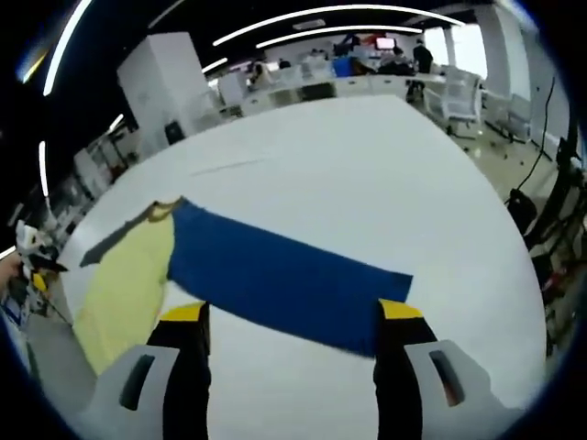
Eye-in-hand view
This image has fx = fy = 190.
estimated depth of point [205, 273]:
23 centimeters
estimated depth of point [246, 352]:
15 centimeters
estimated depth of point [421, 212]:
21 centimeters
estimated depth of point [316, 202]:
28 centimeters
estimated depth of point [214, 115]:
278 centimeters
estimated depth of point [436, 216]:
20 centimeters
